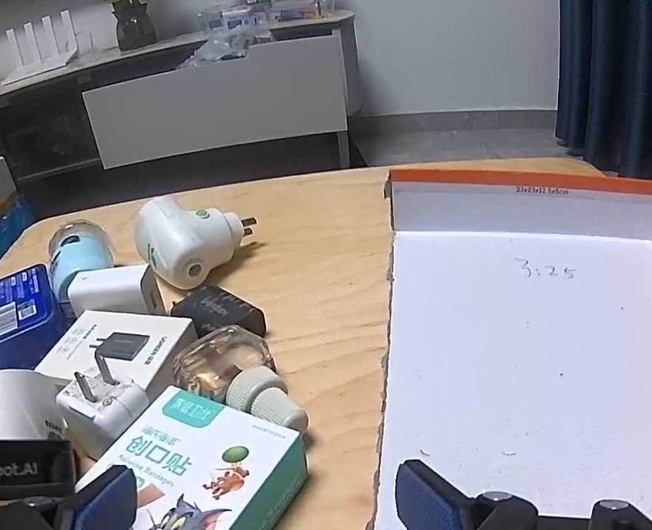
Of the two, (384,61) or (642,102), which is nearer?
(642,102)

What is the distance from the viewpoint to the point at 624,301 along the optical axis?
296 mm

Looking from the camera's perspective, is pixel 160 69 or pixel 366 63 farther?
pixel 366 63

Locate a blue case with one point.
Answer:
(14, 314)

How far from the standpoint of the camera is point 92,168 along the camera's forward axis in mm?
1526

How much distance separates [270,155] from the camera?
1.49 metres

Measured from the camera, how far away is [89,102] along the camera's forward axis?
111.8cm

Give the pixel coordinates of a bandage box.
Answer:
[202,505]

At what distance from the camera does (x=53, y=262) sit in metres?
0.33

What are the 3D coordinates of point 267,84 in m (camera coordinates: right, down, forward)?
(-0.124, -0.408, 1.167)

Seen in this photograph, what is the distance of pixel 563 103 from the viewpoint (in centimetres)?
152.8

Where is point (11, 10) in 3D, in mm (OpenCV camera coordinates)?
(-922, -827, 1322)

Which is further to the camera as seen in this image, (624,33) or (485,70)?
(485,70)

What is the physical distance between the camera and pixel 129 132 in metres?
1.19

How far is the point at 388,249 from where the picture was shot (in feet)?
1.23

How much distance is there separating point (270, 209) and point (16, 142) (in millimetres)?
1180

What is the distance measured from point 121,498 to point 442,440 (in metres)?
0.16

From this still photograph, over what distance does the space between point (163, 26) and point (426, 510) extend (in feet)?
5.19

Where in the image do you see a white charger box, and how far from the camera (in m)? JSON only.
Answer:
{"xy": [118, 350], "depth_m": 0.255}

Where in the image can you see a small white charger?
[100, 404]

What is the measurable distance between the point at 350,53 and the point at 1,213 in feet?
3.23

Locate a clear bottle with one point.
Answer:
(227, 368)
